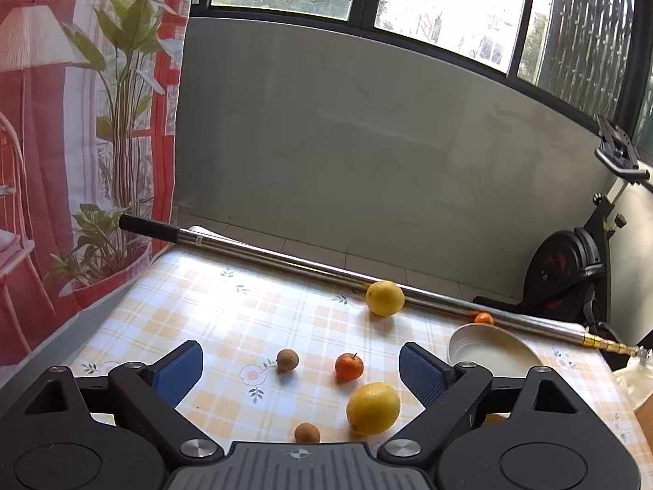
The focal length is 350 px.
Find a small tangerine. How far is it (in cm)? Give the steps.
Location: (349, 366)
Edge pixels: (334, 366), (363, 366)
Apparent span = 363 - 334 = 29 px
True span ≈ 3.5 cm
Distance = focal length × true span / apparent span = 350 × 3.5 / 29 = 42.2 cm
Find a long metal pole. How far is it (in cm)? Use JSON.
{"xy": [307, 266], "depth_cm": 57.4}
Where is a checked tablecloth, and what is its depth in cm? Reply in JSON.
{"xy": [223, 303], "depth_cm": 48.6}
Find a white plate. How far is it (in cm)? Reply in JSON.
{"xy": [492, 349], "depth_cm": 49.7}
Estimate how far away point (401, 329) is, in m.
0.51
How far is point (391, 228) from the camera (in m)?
1.56
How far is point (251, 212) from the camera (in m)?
1.64
